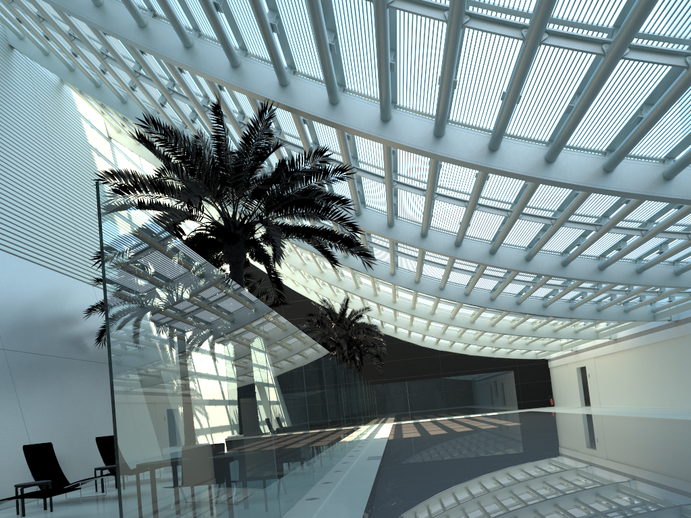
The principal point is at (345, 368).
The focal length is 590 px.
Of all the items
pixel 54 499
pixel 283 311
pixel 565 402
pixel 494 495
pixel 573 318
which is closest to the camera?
pixel 494 495

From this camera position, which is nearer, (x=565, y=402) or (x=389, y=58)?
(x=389, y=58)

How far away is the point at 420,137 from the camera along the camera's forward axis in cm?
1006

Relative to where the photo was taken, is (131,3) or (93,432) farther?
(93,432)

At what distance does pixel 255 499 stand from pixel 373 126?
704 cm

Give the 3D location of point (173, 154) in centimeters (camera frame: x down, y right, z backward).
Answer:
(-373, -299, -1024)

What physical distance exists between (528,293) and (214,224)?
12577 millimetres

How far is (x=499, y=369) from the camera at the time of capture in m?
40.1

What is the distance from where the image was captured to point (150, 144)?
10.5m

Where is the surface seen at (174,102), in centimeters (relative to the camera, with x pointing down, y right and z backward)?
(-644, -413, -1421)

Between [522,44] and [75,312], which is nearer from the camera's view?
[522,44]

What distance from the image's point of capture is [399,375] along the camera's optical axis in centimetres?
4067

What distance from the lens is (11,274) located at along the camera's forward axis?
541 inches

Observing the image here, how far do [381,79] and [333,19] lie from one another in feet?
3.51

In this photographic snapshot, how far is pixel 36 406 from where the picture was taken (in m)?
13.0

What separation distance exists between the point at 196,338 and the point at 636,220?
446 inches

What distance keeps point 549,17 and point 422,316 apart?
21664 millimetres

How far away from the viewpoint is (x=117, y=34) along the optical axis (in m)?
10.7

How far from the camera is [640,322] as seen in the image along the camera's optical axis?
887 inches

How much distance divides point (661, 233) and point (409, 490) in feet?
28.0

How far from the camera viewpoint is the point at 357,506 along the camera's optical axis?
7.60 m

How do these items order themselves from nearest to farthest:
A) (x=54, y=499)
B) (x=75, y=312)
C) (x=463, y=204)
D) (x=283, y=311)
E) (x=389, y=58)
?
(x=389, y=58) < (x=54, y=499) < (x=463, y=204) < (x=75, y=312) < (x=283, y=311)

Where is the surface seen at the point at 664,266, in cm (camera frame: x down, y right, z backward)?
(-267, 838, -1546)
